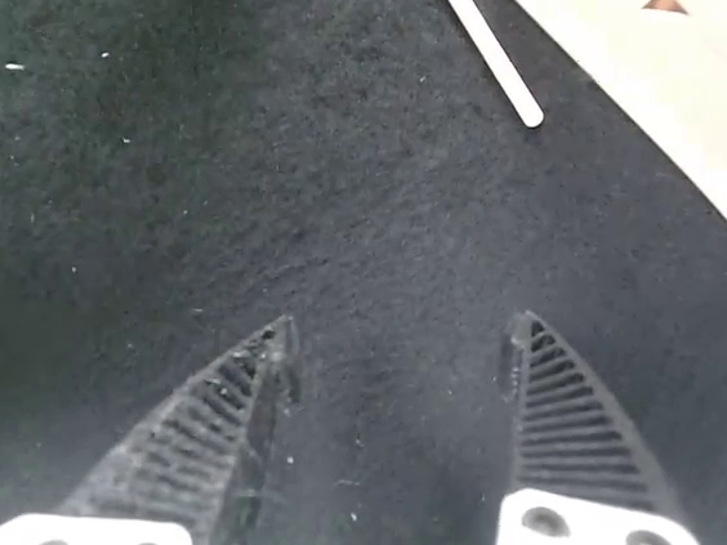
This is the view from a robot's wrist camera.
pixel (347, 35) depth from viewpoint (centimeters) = 17
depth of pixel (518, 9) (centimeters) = 18
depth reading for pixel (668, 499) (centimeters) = 9
